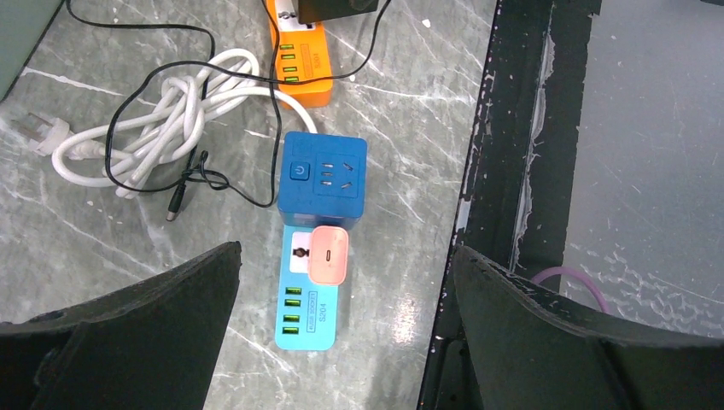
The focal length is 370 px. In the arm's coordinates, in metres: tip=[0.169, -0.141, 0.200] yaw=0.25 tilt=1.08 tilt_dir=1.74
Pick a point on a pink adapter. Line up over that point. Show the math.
Pink adapter: pixel (329, 254)
Going straight down, the gripper lands at: (329, 261)
Gap right in the picture ≈ 0.000 m
Gap up in the picture ≈ 0.005 m
Picture right, in the arm's axes = (cos(yaw), sin(yaw)) = (cos(0.25), sin(0.25)) = (0.969, 0.247)
Picture up, in the arm's axes = (-sin(yaw), cos(yaw)) = (-0.247, 0.969)
Move = gap right * picture right + gap up * picture up = 0.000 * (0.969, 0.247) + 0.005 * (-0.247, 0.969) = (-0.001, 0.005) m
Goal = tip + move = (0.169, -0.141) + (-0.001, 0.005) = (0.168, -0.136) m
Distance to move = sqrt((-0.001)^2 + 0.005^2) = 0.005 m
Lined up already (within 0.02 m)? 0.005 < 0.02, so yes
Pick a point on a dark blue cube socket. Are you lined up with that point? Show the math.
Dark blue cube socket: pixel (324, 179)
Going straight down, the gripper lands at: (329, 261)
Gap right in the picture ≈ -0.007 m
Gap up in the picture ≈ 0.055 m
Picture right, in the arm's axes = (cos(yaw), sin(yaw)) = (cos(0.25), sin(0.25)) = (0.969, 0.247)
Picture up, in the arm's axes = (-sin(yaw), cos(yaw)) = (-0.247, 0.969)
Move = gap right * picture right + gap up * picture up = -0.007 * (0.969, 0.247) + 0.055 * (-0.247, 0.969) = (-0.020, 0.052) m
Goal = tip + move = (0.169, -0.141) + (-0.020, 0.052) = (0.149, -0.089) m
Distance to move = sqrt((-0.020)^2 + 0.052^2) = 0.056 m
Lined up (within 0.02 m)? 0.056 >= 0.02, so no
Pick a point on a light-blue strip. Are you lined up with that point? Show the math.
Light-blue strip: pixel (309, 325)
Going straight down, the gripper lands at: (329, 261)
Gap right in the picture ≈ -0.013 m
Gap up in the picture ≈ -0.049 m
Picture right, in the arm's axes = (cos(yaw), sin(yaw)) = (cos(0.25), sin(0.25)) = (0.969, 0.247)
Picture up, in the arm's axes = (-sin(yaw), cos(yaw)) = (-0.247, 0.969)
Move = gap right * picture right + gap up * picture up = -0.013 * (0.969, 0.247) + (-0.049) * (-0.247, 0.969) = (0.000, -0.051) m
Goal = tip + move = (0.169, -0.141) + (0.000, -0.051) = (0.169, -0.192) m
Distance to move = sqrt(0.000^2 + (-0.051)^2) = 0.051 m
Lined up (within 0.02 m)? 0.051 >= 0.02, so no
